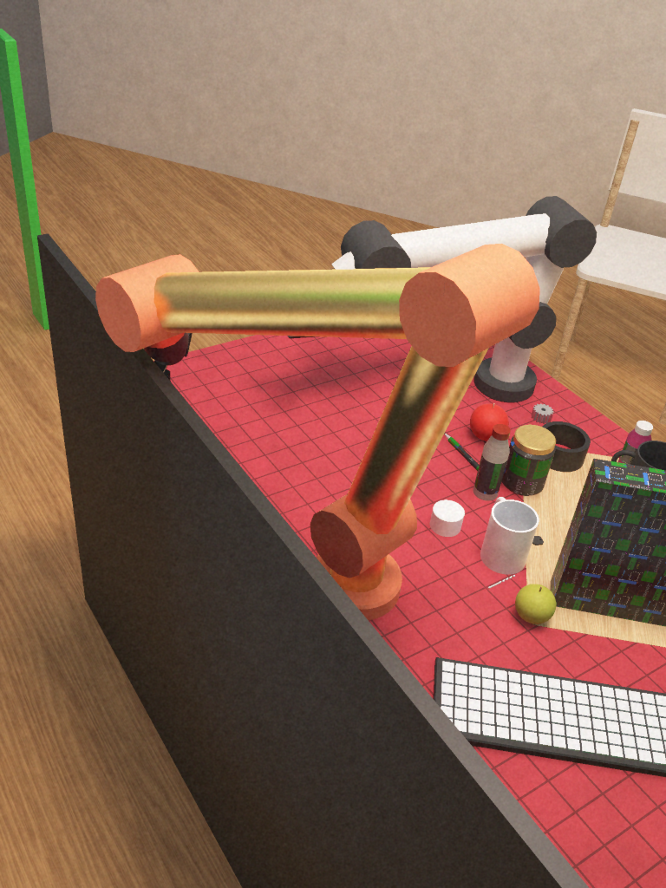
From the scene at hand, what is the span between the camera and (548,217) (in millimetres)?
1625

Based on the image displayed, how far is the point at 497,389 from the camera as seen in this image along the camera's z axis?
1803mm

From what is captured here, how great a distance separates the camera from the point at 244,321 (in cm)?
112.0

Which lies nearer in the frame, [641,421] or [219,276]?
[219,276]

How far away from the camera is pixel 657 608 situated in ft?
4.44

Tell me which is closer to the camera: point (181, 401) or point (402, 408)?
point (402, 408)

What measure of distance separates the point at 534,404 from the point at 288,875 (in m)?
1.01

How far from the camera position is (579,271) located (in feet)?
9.04

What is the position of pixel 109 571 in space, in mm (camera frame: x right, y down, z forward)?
(-463, 265, 1823)

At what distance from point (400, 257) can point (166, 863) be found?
3.946ft

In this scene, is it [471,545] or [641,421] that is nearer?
[471,545]

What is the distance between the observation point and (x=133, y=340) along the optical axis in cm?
121.0

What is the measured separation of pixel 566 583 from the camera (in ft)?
4.44

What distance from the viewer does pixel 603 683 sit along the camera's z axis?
1.26 m

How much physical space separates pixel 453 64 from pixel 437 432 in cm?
294.6

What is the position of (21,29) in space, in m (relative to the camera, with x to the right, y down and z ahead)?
(-1.449, -1.929, 4.085)

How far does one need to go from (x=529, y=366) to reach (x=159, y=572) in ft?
3.07
